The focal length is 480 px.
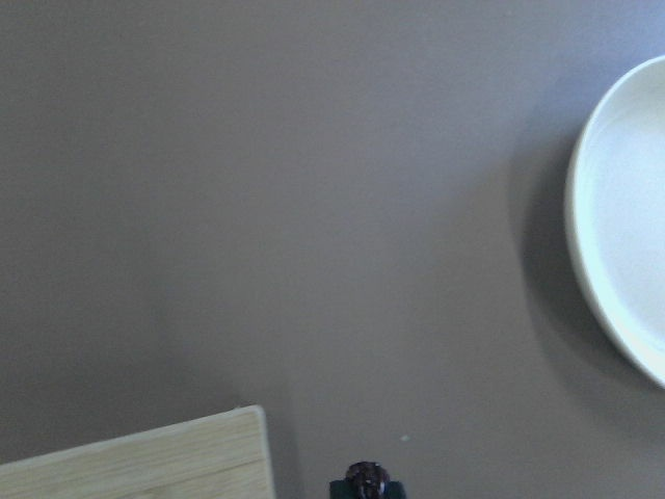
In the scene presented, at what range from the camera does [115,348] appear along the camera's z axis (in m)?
0.216

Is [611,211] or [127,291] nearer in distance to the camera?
[127,291]

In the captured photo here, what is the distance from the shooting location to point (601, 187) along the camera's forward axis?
0.279m

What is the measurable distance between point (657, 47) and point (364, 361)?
28.2cm

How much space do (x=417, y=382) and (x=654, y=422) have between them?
0.141 meters

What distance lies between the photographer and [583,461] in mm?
253

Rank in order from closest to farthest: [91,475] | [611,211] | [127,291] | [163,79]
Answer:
[91,475] < [127,291] < [163,79] < [611,211]

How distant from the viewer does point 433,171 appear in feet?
0.870

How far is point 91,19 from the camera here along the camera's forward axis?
24.1 cm

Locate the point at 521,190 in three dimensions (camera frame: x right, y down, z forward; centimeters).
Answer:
(10.6, -3.5, 27.4)

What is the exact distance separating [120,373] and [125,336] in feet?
0.054

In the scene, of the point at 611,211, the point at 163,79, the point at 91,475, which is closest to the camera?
the point at 91,475

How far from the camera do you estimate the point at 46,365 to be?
0.209 metres

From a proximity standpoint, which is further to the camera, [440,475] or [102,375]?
[440,475]

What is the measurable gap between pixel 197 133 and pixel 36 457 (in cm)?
16.1

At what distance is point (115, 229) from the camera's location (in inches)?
8.87

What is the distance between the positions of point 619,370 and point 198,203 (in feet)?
0.799

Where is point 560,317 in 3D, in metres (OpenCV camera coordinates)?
(0.125, 0.036, 0.265)

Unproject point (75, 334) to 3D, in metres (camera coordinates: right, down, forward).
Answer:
(-0.114, 0.036, 0.214)

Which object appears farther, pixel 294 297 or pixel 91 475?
pixel 294 297

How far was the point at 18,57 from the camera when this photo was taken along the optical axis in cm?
23.0

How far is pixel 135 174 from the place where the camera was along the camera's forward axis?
232 mm

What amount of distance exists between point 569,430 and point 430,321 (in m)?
0.095
